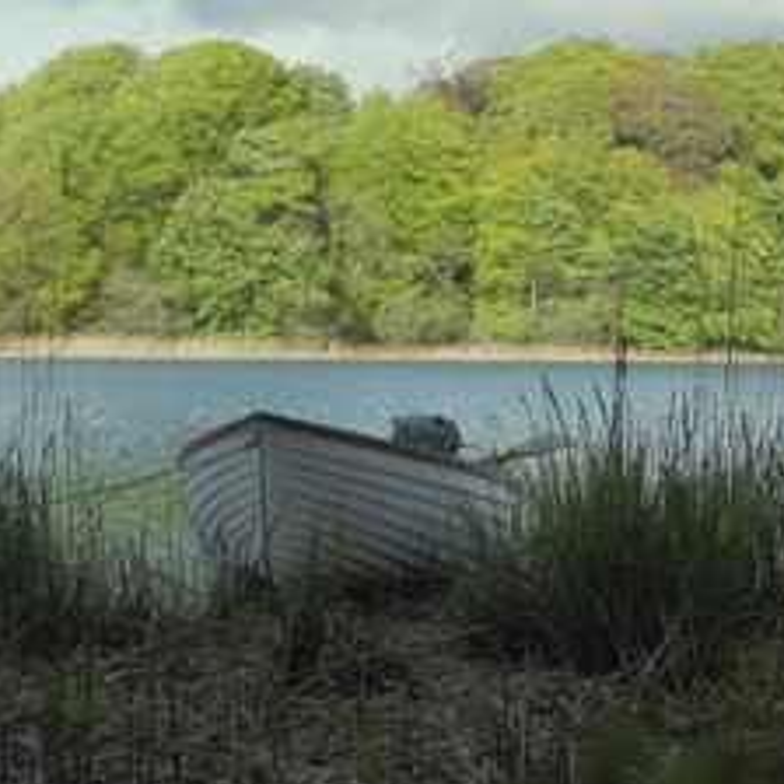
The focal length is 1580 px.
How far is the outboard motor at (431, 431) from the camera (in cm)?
654.3
